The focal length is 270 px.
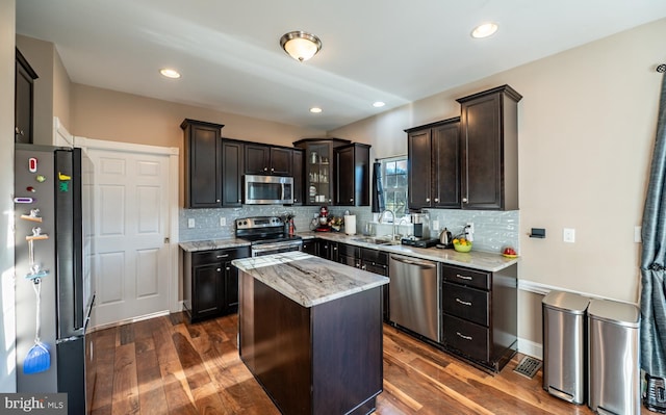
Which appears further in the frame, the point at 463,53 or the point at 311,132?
the point at 311,132

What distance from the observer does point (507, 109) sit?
262cm

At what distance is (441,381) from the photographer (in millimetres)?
2324

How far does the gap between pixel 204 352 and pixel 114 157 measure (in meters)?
2.53

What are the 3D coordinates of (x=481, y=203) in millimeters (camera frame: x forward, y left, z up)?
(2740, -1478, 41)

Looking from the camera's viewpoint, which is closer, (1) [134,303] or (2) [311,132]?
(1) [134,303]

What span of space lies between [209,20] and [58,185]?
5.00 ft

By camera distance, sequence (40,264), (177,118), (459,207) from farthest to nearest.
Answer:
(177,118) > (459,207) > (40,264)

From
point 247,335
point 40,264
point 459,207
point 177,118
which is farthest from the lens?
point 177,118

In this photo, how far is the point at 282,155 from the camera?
443 cm

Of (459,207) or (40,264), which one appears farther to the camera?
(459,207)

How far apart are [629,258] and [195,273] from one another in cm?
423

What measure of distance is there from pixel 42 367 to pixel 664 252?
406 cm

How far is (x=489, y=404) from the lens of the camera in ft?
6.72

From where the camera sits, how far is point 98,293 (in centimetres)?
325

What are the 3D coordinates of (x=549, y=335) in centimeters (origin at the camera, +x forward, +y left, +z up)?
(218, -172, -101)

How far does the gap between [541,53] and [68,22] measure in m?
3.95

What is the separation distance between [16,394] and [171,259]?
7.54 feet

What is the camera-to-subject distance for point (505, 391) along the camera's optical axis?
7.16ft

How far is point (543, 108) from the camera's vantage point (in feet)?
8.59

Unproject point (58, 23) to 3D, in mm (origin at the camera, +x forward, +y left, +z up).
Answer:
(2090, 2085, 1400)

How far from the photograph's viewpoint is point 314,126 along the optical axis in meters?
5.04

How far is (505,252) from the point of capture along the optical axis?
2.83 meters
